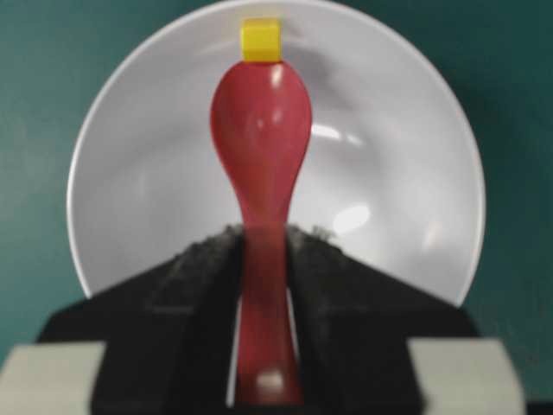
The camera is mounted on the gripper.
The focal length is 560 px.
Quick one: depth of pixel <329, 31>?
209 millimeters

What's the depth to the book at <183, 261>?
no book in this image

